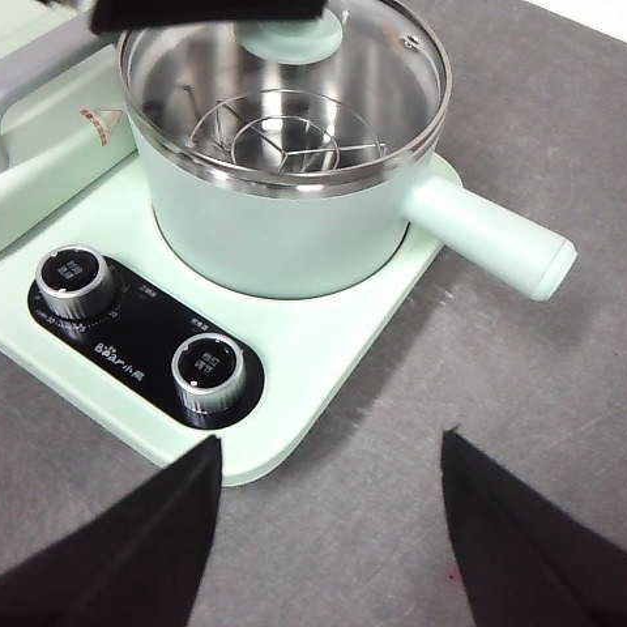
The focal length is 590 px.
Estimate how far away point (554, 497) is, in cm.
33.0
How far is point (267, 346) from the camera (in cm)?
30.2
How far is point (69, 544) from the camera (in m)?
0.081
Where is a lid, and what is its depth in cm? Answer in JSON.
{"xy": [329, 101], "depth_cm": 34.6}
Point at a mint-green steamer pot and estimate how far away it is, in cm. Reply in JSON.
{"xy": [286, 150], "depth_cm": 34.2}
